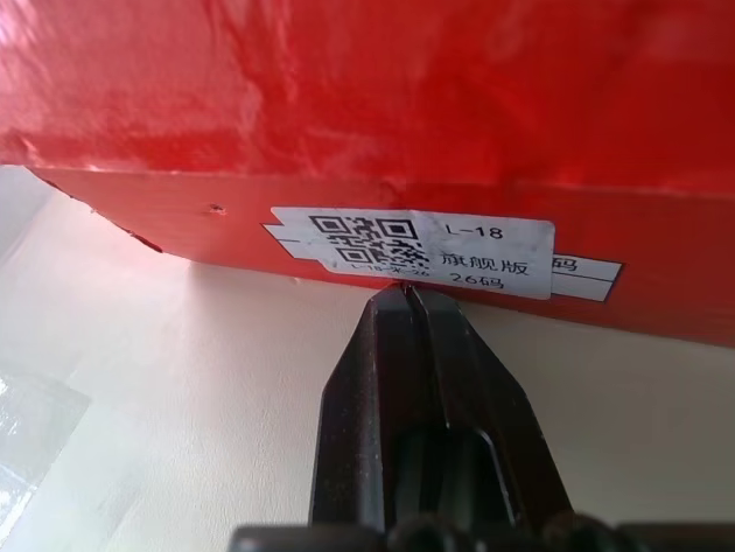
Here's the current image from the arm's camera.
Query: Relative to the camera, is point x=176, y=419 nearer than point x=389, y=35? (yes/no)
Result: No
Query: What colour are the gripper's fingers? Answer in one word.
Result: Black
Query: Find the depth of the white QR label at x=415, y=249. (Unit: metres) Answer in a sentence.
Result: Its depth is about 0.077 m.
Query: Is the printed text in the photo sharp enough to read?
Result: Most of the larger print is readable, though the image is a little soft.
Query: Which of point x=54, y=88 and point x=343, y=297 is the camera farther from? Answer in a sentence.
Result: Point x=343, y=297 is farther.
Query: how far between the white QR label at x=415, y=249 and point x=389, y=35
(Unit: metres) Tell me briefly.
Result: About 0.032 m.
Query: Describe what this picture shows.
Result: A dark gripper points at a sticker with a QR code on the side of a shiny red box, which rests on a pale surface.
